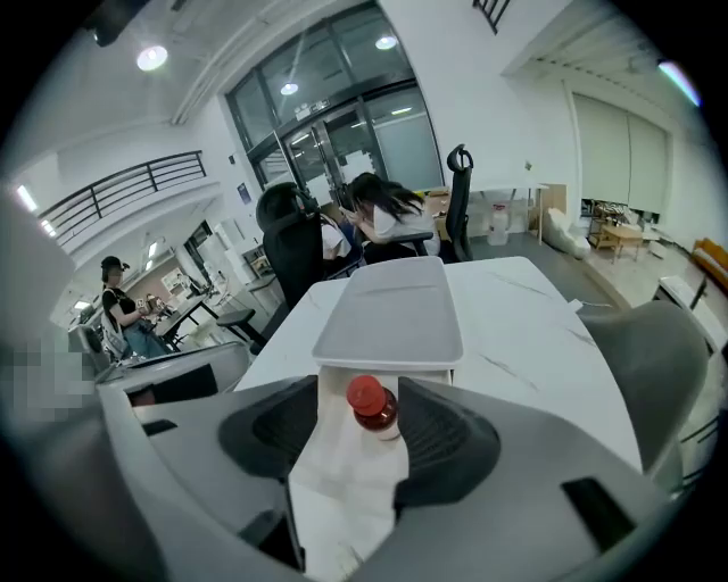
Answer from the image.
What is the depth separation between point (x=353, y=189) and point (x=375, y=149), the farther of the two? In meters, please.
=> 1.23 meters.
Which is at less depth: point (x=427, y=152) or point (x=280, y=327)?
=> Point (x=280, y=327).
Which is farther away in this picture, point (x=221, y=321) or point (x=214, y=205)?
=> Point (x=214, y=205).
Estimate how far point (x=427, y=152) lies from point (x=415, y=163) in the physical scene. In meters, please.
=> 0.24 meters.
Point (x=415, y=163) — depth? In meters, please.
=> 2.25 meters.
